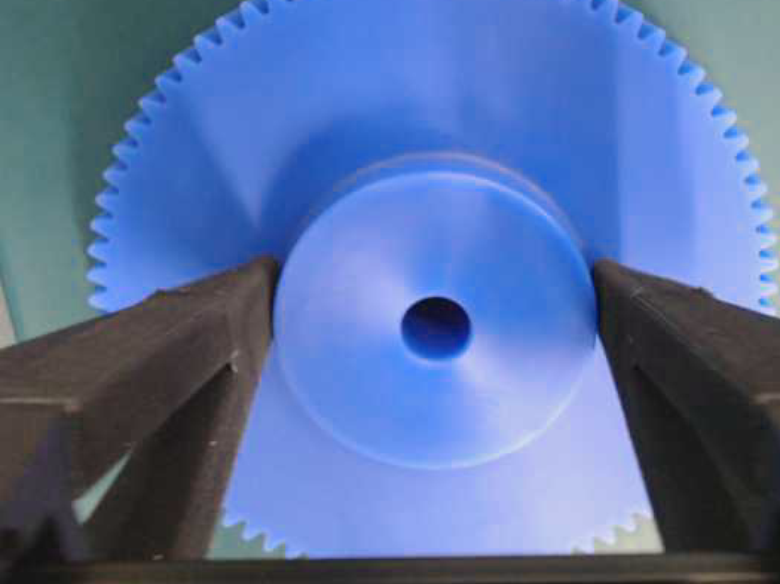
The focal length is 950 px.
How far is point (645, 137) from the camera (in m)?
0.165
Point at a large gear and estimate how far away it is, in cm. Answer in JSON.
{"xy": [436, 78], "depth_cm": 15.9}
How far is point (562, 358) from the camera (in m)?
0.165
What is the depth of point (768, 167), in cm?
18.3
